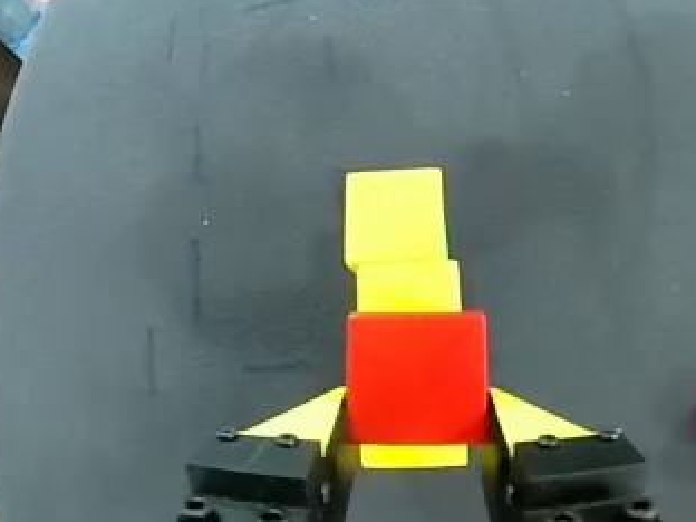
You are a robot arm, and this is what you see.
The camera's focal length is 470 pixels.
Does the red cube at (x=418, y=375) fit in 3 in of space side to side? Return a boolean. true
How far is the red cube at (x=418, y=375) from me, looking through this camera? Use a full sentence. From where the picture was taken, the red cube at (x=418, y=375) is about 4.1 in away.
